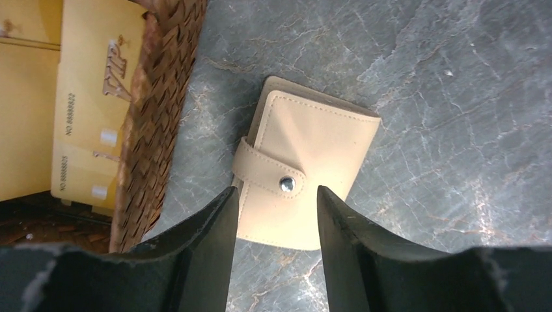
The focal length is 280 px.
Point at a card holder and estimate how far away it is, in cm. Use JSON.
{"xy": [301, 151], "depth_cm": 16.6}
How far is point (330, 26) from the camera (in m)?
0.163
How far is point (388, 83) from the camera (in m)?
0.179
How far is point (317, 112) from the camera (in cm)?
15.8
